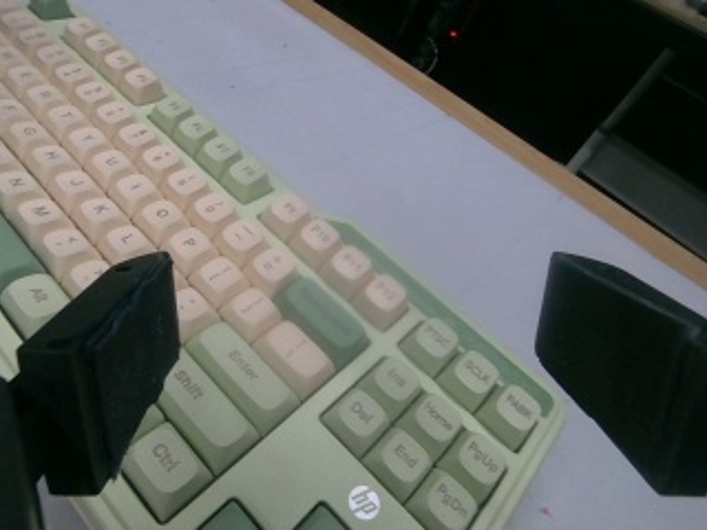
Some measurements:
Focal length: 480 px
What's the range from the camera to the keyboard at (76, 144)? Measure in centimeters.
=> 20.3 cm
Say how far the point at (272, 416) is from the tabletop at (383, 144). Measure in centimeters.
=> 25.2 cm
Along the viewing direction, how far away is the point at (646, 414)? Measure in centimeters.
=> 7.6 cm
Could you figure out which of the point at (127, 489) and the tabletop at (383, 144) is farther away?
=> The tabletop at (383, 144)
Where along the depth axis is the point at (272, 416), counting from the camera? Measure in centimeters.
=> 15.4 cm
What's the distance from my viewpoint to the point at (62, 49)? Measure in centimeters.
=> 24.0 cm
